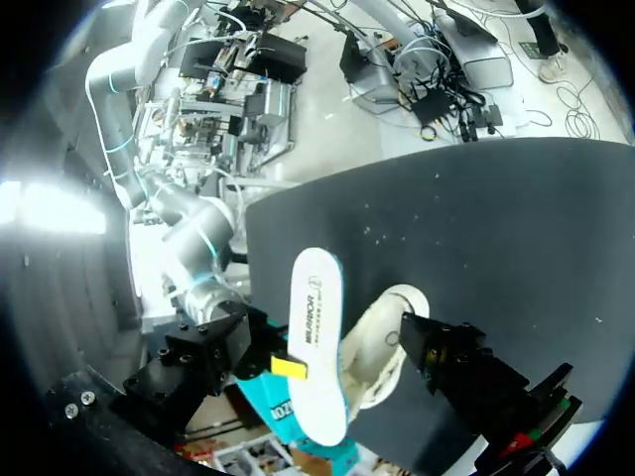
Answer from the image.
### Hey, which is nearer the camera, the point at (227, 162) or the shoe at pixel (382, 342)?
shoe at pixel (382, 342)

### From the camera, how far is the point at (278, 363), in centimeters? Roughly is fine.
20

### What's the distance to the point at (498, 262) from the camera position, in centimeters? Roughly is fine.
18

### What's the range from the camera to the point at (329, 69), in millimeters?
1321

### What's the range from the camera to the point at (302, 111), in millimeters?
1640

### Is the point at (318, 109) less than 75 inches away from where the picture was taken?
Yep.

